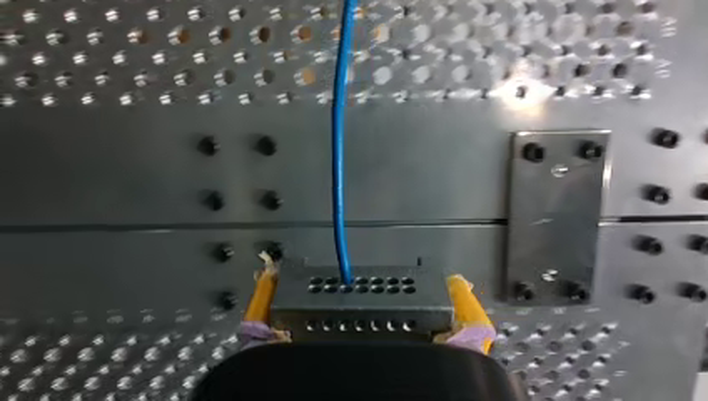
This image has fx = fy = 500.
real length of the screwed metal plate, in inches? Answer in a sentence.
A ruler laid along the screwed metal plate would read about 3.9 inches.
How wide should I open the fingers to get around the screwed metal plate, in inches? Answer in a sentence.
The estimated width of the screwed metal plate is 2.0 inches.
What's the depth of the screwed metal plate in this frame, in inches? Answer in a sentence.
From the viewpoint of this photo, the screwed metal plate is 10.8 inches away.
